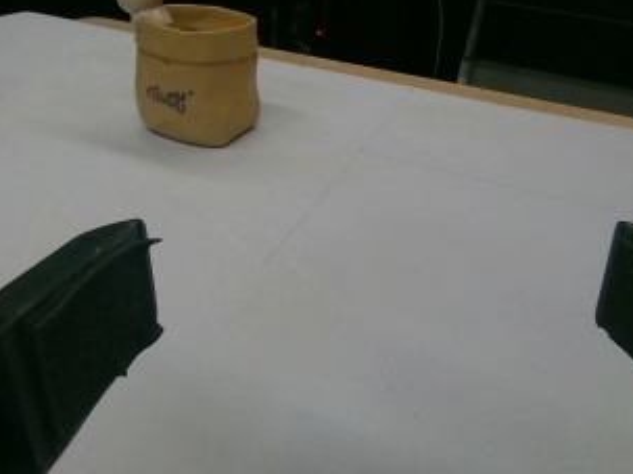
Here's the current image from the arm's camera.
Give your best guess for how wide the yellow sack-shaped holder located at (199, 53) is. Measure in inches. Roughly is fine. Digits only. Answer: 3
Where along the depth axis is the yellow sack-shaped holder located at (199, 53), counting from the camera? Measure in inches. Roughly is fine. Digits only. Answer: 11
